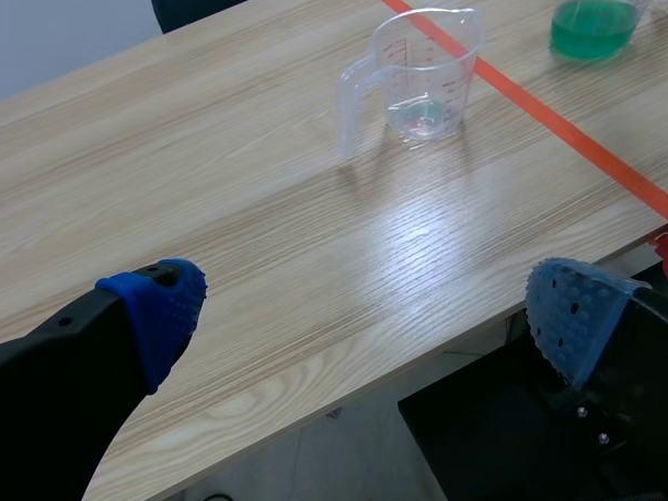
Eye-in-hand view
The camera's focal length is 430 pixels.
The spot at (253,240) vs the spot at (560,35): is the first one farther from the camera? Yes or no?
no
Range to the spot at (24,9), in centimeters? Use a full sentence.
The spot at (24,9) is at a depth of 70.6 centimetres.
Does the spot at (433,350) or the spot at (234,291) sit farther from the camera? Use a full sentence.
For the spot at (433,350) versus the spot at (234,291), the deeper object is the spot at (234,291).
